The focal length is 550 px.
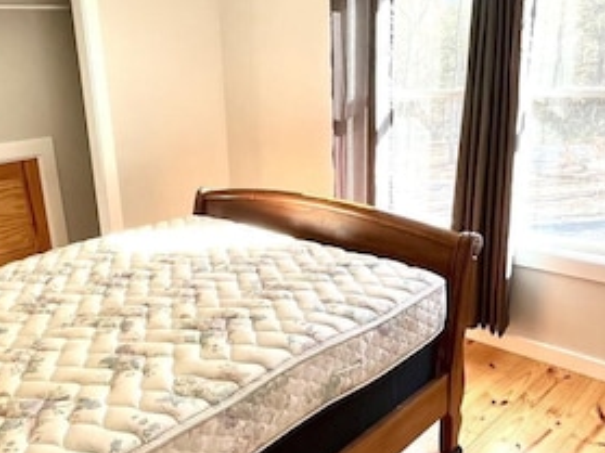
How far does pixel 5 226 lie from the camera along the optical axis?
342 cm

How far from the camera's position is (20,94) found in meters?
3.38

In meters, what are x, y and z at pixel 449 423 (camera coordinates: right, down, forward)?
(0.51, 0.72, 2.09)

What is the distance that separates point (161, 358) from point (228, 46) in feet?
9.12

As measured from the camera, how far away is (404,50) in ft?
9.89

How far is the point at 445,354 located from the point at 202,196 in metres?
1.36

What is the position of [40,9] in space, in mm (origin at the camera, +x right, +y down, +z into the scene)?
(-1736, -1414, 3348)

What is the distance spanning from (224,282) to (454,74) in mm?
1773

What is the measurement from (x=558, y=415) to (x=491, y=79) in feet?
4.68

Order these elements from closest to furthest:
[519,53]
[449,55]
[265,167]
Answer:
[519,53]
[449,55]
[265,167]

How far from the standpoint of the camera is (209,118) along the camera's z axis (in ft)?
12.0

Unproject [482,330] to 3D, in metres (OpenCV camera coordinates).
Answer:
(0.90, 0.55, 3.06)

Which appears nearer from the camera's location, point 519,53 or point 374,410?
point 374,410

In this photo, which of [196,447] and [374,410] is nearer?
[196,447]

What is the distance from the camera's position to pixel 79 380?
1.20 meters

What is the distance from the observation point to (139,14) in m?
3.15

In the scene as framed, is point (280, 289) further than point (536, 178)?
No

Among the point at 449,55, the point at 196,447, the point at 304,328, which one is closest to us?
the point at 196,447

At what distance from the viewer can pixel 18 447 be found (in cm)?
97

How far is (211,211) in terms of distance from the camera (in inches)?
106

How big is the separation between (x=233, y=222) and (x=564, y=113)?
1520 millimetres

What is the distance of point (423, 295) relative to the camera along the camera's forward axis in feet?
5.82

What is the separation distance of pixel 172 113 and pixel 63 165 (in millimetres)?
943
